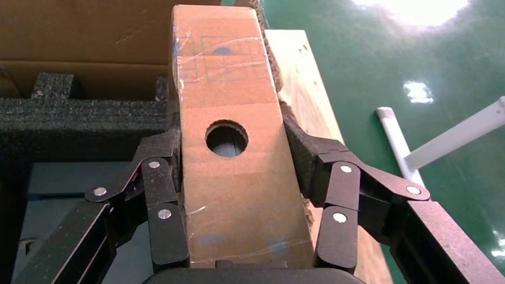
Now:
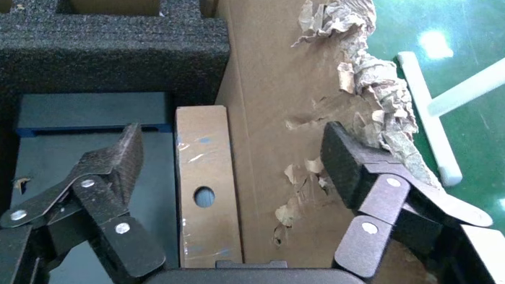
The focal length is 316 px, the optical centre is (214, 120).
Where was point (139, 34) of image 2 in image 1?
[138, 116]
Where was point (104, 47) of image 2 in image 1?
[108, 128]
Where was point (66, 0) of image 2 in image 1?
[78, 85]
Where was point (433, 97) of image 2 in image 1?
[411, 150]
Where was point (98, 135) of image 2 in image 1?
hidden
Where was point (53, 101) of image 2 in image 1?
[59, 169]
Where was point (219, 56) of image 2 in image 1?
hidden
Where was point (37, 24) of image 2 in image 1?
[53, 108]
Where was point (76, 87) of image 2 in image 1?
[81, 157]
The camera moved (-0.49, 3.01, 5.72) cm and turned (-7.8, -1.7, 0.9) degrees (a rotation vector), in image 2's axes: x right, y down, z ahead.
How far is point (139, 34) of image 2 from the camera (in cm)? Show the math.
In image 1: (138, 116)
Lens distortion: small
Without the rotation = (138, 116) rotated by (7.8, 1.7, -0.9) degrees = (147, 74)
Disparity in y = 74 - 34 = 40 px
Pixels from centre = 74 - 120 = -46 px
Depth = (focal length * move down - pixels from centre * move ahead) / disparity = (316 * 3.01 - (-46) * 5.72) / 40 = (951.16 - (-263.12)) / 40 = 1214.28 / 40 = 30.4 cm
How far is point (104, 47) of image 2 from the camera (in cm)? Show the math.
In image 1: (108, 128)
Lens distortion: small
Without the rotation = (108, 128) rotated by (7.8, 1.7, -0.9) degrees = (118, 87)
Disparity in y = 87 - 47 = 40 px
Pixels from centre = 87 - 120 = -33 px
Depth = (focal length * move down - pixels from centre * move ahead) / disparity = (316 * 3.01 - (-33) * 5.72) / 40 = (951.16 - (-188.76)) / 40 = 1139.92 / 40 = 28.5 cm
